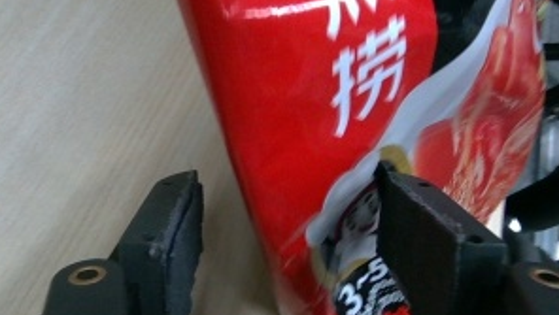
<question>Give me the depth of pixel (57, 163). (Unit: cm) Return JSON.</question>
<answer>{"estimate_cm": 12.0}</answer>
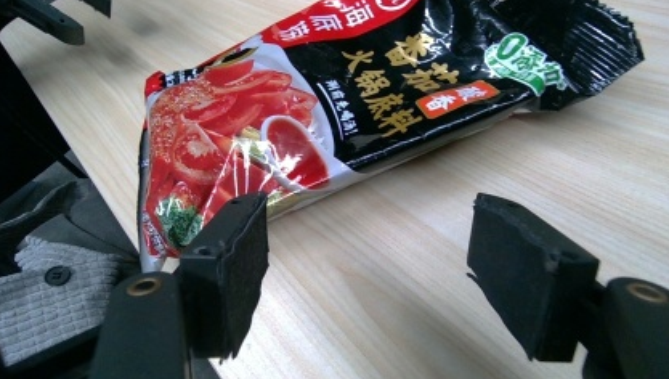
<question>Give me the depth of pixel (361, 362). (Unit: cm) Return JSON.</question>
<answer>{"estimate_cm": 13.5}</answer>
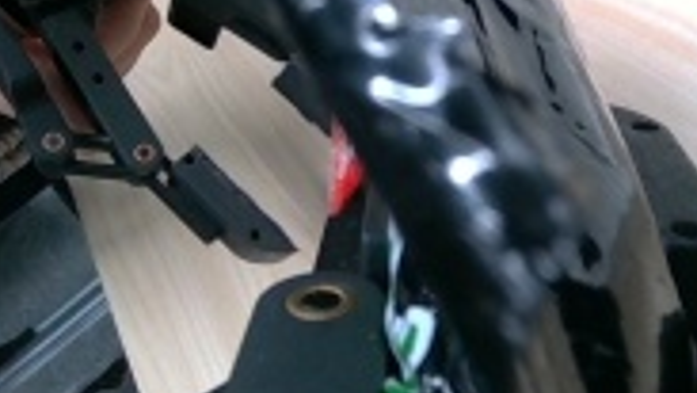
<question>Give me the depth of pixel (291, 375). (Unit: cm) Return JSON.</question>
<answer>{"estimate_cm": 6.8}</answer>
